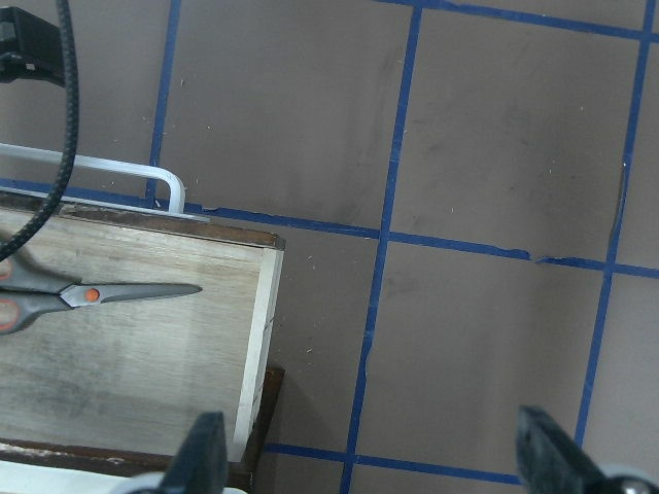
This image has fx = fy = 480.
Can you see whether point 16,310 or point 399,100 is farther from the camera? Reply in plain English.
Point 399,100 lies farther out.
Find the depth of point 312,428. In cm, please. Reply in plain English.
Its depth is about 50.7cm.
Say which is more distant from the camera: point 214,372 or point 381,234. Reply in plain English.
Point 381,234 is further away.
Does the camera see point 429,389 from a shorter distance than point 233,291? Answer yes or no.
No.
Point 381,234 to point 233,291, how far, in cm? Reply in plain English.
It's about 18.4cm.
How far would I have to move to get from point 429,389 to point 16,310 in a straight line, in cm? Reply in plain English.
About 38.6cm.
